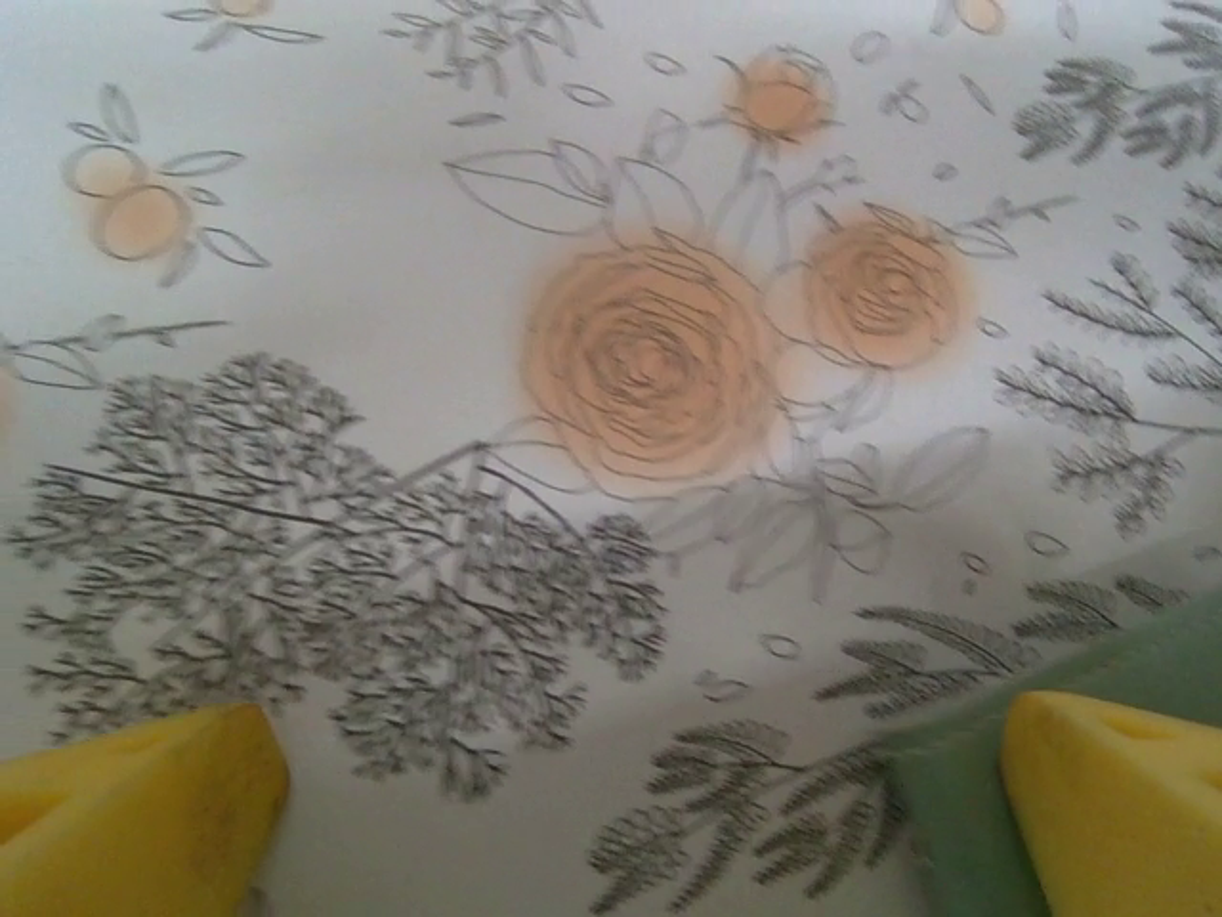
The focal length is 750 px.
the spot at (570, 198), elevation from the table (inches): 0
